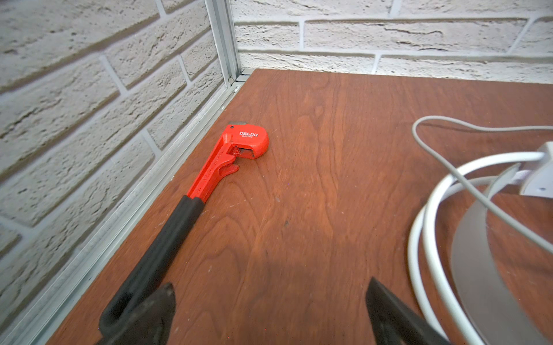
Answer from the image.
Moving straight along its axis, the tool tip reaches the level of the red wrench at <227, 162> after 0.139 m.
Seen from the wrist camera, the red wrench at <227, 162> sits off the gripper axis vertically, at 0.008 m up.
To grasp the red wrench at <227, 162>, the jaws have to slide left.
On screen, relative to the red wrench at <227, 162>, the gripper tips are lower.
